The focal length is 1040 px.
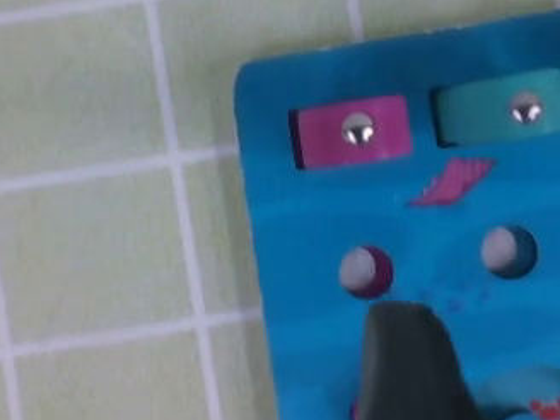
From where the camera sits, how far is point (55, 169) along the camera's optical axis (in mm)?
242

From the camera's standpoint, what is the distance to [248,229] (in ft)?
0.792

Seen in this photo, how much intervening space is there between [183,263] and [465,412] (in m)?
0.159

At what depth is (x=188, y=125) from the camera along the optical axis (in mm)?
241

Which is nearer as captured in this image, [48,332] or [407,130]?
[407,130]

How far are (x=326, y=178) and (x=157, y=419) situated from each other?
0.226 ft

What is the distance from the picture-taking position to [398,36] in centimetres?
23.4

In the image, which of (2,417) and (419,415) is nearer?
(419,415)

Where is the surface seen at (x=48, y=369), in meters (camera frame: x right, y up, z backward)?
(-0.054, -0.037, -0.244)

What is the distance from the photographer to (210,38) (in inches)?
9.46

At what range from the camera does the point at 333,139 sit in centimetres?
22.0

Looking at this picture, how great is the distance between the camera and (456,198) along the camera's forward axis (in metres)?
0.238

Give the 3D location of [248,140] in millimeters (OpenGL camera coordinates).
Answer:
(-7, 16, -236)

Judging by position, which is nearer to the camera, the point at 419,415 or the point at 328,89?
the point at 419,415

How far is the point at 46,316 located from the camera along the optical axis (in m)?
0.244

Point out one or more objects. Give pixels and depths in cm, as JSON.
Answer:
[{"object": "magenta block", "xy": [350, 135], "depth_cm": 22.0}]

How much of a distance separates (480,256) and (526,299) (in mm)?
15

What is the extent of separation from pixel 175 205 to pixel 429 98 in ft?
0.208
